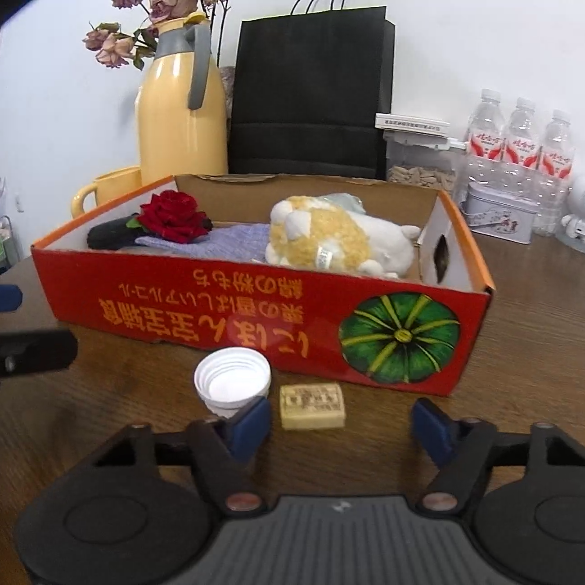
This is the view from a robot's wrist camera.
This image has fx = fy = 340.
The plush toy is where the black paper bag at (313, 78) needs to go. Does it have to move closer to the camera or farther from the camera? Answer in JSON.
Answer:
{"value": "closer"}
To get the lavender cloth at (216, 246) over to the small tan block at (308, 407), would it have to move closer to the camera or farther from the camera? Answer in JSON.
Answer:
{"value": "closer"}
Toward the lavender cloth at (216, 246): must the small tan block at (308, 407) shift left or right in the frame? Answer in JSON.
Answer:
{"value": "left"}
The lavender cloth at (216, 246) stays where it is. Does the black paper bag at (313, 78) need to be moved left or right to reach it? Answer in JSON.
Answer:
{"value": "left"}
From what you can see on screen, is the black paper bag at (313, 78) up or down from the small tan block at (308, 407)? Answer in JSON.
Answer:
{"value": "up"}
